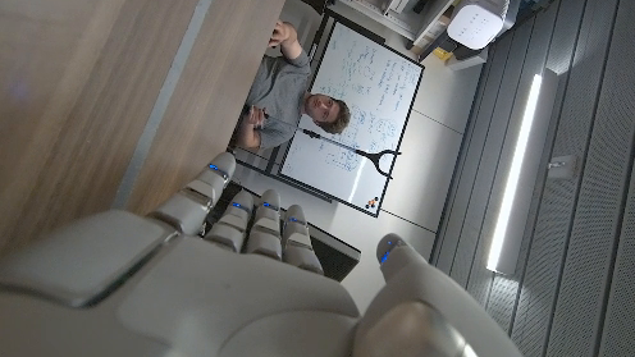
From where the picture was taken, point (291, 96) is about 161.3 cm away.
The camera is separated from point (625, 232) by 117.9 cm.
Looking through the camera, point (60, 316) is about 5.6 cm away.
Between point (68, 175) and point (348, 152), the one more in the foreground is point (68, 175).
